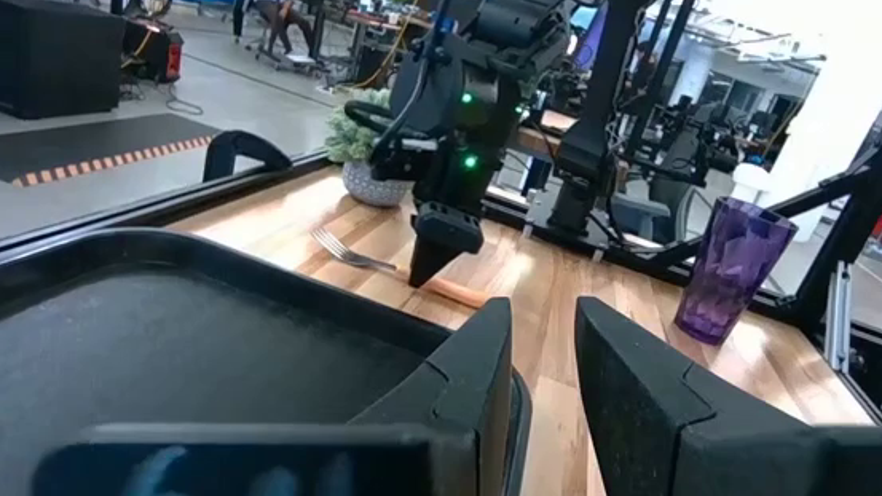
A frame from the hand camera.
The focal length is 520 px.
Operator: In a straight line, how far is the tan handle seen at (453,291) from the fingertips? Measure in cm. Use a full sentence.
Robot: From the fingertips, the distance to the tan handle seen at (453,291) comes to 40.8 centimeters.
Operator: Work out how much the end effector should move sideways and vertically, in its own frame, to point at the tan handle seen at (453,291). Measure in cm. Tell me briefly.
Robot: It's 5.8 centimeters left and 17.3 centimeters down.
